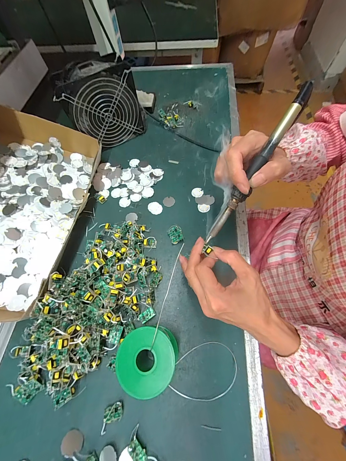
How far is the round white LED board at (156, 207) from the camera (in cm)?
38.2
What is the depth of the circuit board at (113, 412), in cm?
24.5
